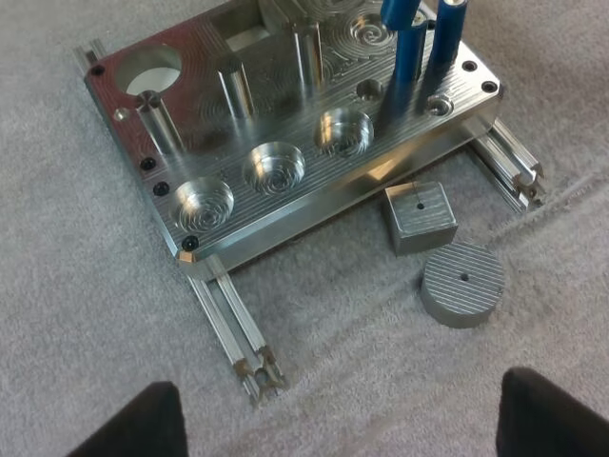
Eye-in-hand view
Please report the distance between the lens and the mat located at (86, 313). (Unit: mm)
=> 401 millimetres
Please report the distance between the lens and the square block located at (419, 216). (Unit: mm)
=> 385 millimetres
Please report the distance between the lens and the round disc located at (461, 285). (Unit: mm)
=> 362 millimetres
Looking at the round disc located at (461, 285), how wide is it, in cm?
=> 5.0 centimetres
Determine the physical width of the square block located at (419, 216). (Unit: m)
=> 0.043 metres
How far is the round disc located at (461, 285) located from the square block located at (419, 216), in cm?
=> 5.4 centimetres
